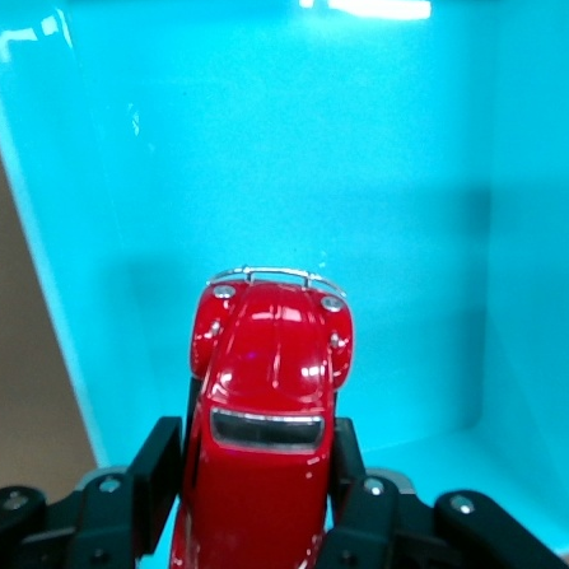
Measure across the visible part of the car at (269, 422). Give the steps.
Actual size ≈ 3.9 cm
Edges: (189, 414), (332, 429)
Size in the image = √((332 - 189)² + (429 - 414)²) = 144 px
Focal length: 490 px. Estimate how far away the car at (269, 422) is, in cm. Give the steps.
Depth = focal length × actual size / size in the image = 490 × 3.9 / 144 = 13.3 cm
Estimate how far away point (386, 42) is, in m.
0.261
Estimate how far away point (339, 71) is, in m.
0.261
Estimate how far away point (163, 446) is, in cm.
13.8
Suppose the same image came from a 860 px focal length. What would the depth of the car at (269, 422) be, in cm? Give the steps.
Depth = focal length × actual size / size in the image = 860 × 3.9 / 144 = 23.3 cm
